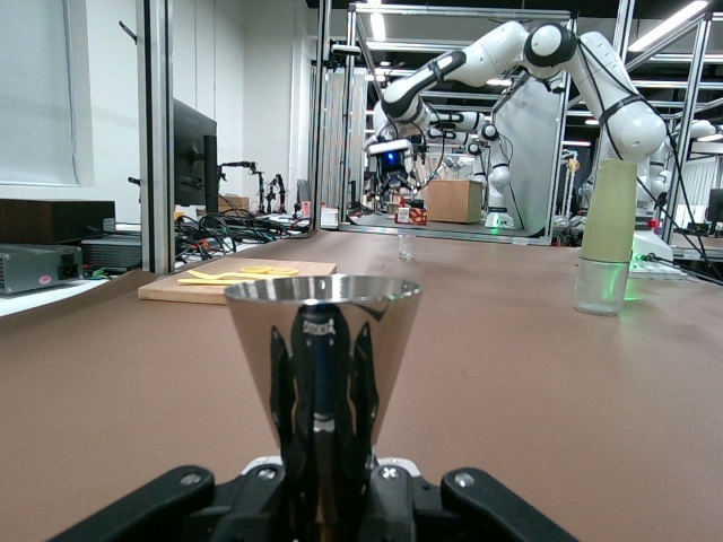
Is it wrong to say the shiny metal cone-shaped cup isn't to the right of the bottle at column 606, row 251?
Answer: no
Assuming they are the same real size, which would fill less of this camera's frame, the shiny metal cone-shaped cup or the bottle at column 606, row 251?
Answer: the bottle
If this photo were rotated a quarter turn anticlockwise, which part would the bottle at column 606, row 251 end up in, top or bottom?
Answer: top
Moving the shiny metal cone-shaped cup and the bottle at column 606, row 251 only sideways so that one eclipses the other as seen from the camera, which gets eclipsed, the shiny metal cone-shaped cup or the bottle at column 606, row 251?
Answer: the bottle
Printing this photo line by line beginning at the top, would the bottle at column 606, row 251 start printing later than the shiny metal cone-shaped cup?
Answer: no
